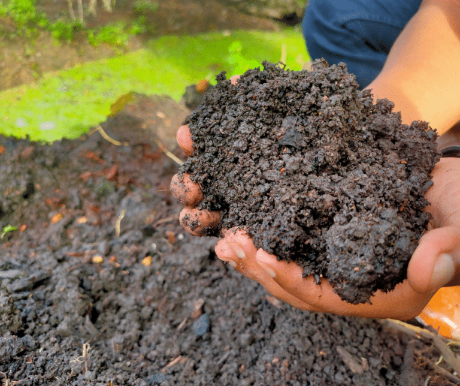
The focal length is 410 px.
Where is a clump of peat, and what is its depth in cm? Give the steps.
Position in the image: (315, 173)
Edges: (206, 96), (416, 243)
Size in pixels = sqrt((416 - 206)^2 + (243 - 96)^2) = 256 px
True size: about 15.5 cm
Depth = focal length * true size / size in pixels = 410 * 15.5 / 256 = 24.8 cm
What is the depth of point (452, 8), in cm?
34.2
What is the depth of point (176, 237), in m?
0.370
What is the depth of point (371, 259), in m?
0.210
